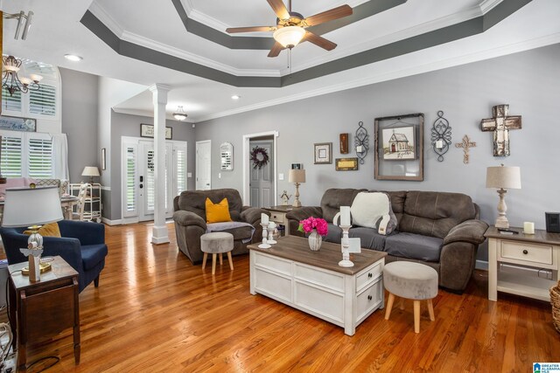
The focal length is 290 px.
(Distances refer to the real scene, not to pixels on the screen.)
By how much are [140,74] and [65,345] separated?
3632mm

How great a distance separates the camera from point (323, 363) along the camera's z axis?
191 cm

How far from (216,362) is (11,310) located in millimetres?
1602

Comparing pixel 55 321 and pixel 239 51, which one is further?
pixel 239 51

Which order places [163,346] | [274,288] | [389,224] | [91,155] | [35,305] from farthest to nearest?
[91,155] → [389,224] → [274,288] → [163,346] → [35,305]

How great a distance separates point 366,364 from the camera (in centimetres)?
189

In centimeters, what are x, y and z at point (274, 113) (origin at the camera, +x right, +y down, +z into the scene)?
(-12, -150, 584)

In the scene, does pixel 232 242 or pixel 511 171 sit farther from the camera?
pixel 232 242

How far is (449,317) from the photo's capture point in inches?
98.3

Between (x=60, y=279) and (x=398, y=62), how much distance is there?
165 inches

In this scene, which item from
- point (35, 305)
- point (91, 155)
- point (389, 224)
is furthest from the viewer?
point (91, 155)

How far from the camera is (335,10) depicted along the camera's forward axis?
2.30 metres

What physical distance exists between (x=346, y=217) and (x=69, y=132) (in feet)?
24.7

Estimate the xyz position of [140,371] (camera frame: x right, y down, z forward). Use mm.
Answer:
(-894, 1189, 1834)

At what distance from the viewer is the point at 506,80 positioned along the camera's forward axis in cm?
335

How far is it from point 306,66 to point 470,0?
2.21 metres

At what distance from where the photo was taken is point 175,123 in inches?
299

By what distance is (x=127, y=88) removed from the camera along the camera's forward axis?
5676 millimetres

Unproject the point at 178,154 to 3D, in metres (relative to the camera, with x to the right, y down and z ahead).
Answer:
(-2.73, -0.87, 7.67)

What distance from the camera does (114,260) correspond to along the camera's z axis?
414cm

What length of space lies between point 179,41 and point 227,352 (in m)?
3.61

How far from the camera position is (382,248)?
3395 millimetres

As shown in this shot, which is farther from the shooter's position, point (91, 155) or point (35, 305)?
point (91, 155)
